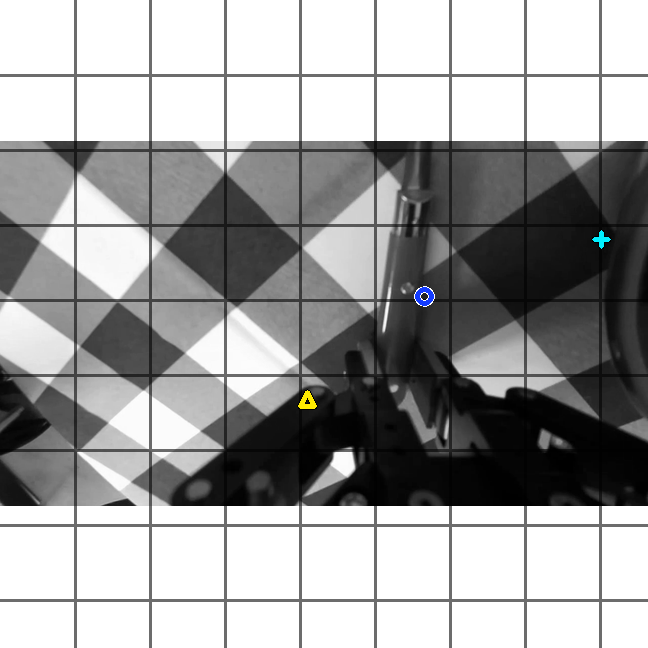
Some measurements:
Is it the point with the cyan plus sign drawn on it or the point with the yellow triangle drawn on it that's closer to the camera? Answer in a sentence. Of the point with the cyan plus sign drawn on it and the point with the yellow triangle drawn on it, the lower depth value goes to the point with the yellow triangle drawn on it.
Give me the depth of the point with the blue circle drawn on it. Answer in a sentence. From the lens, the point with the blue circle drawn on it is about 0.160 metres away.
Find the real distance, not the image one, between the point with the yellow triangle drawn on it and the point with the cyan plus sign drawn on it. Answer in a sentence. A string stretched from the point with the yellow triangle drawn on it to the point with the cyan plus sign drawn on it would measure 0.124 metres.
